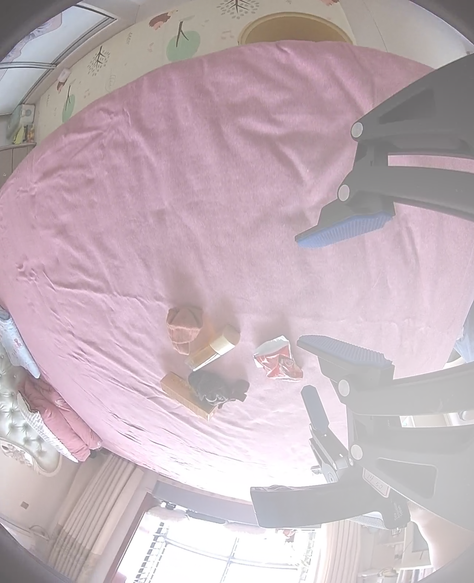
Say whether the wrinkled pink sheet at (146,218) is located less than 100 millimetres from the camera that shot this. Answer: No.
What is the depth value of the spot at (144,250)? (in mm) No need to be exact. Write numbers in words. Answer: Three hundred six millimetres.
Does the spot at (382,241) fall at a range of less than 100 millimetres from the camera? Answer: No.
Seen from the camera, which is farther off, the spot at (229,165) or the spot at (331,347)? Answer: The spot at (229,165).
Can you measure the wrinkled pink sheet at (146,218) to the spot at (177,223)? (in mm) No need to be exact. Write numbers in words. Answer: Fifty-four millimetres.
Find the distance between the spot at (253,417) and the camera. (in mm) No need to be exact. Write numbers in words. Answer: Four hundred forty-three millimetres.
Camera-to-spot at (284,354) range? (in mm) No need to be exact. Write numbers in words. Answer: Three hundred nine millimetres.
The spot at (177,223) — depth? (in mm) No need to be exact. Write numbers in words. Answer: Two hundred seventy-six millimetres.
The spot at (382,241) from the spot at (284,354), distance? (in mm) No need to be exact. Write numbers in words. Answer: Two hundred millimetres.
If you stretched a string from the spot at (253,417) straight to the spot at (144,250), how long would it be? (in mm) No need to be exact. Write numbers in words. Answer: Four hundred four millimetres.
